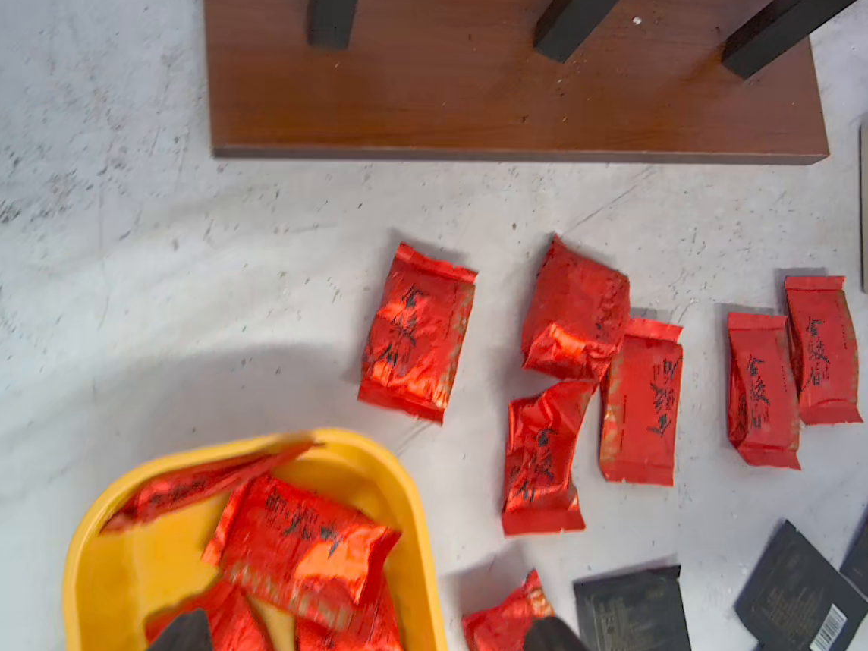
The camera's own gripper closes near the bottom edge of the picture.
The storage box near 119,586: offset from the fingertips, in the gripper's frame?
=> left by 131 mm, down by 131 mm, forward by 124 mm
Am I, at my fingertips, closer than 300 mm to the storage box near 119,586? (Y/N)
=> Y
